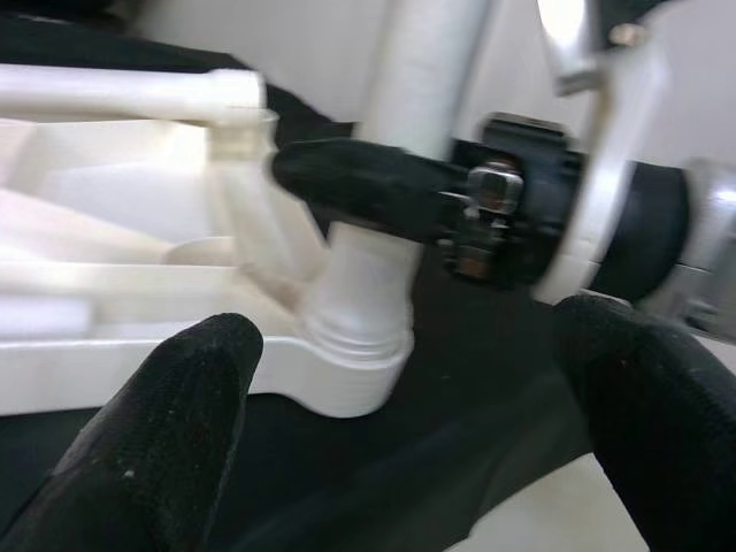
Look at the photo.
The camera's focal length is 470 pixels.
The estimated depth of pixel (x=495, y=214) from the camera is 147 mm.
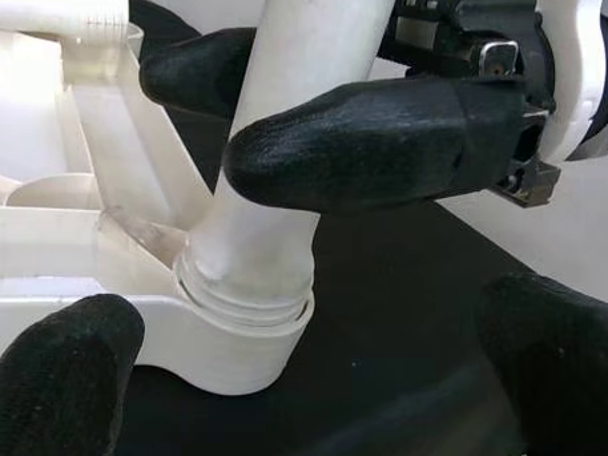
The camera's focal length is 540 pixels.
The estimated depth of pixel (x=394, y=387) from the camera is 273 mm.
